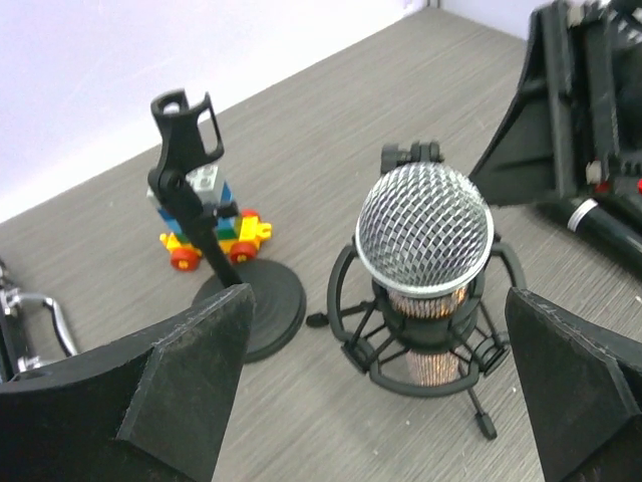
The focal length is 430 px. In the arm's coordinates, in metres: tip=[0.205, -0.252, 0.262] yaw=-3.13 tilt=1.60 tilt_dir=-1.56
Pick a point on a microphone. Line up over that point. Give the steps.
Microphone: pixel (425, 245)
Spot straight below the gripper: (404, 478)
Gap right in the image ≈ 0.017 m
Gap up in the image ≈ 0.013 m
Image right, in the arm's axes = (cos(yaw), sin(yaw)) = (cos(-3.13), sin(-3.13)) = (-1.000, -0.012)
Image up, in the arm's axes = (-sin(yaw), cos(yaw)) = (0.012, -1.000)
Move = gap right × image right + gap up × image up = 0.017 × (-1.000, -0.012) + 0.013 × (0.012, -1.000) = (-0.017, -0.013) m
New position = tip + move = (0.205, -0.252) + (-0.017, -0.013) = (0.188, -0.265) m
Distance to move = √((-0.017)² + (-0.013)²) = 0.021 m
Lined up before moving (within 0.02 m)? 0.021 ≥ 0.02, so no
